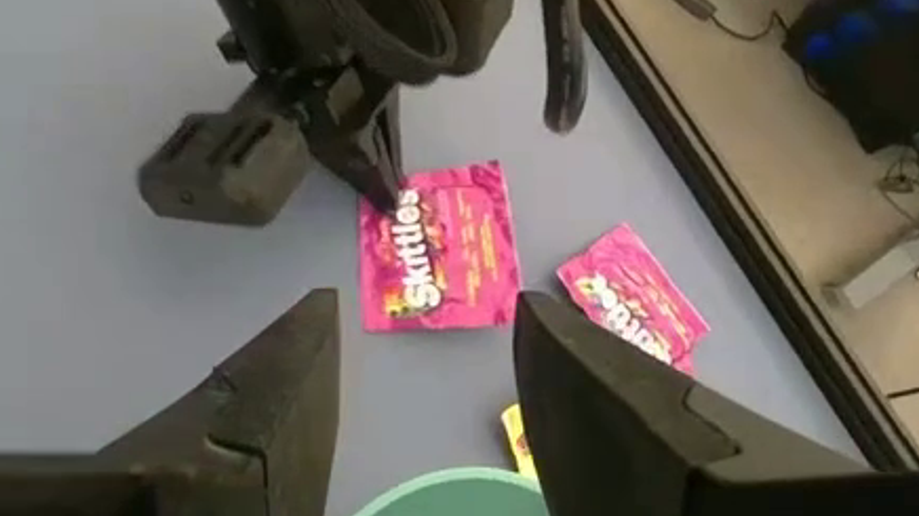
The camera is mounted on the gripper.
Input: distance left right from fingers to the magenta packet at [437, 247]?
Output: Right: 2.0cm.
Input: How far must the jaws travel forward to reach the level of the magenta packet at [437, 247]?
Output: About 19.0cm.
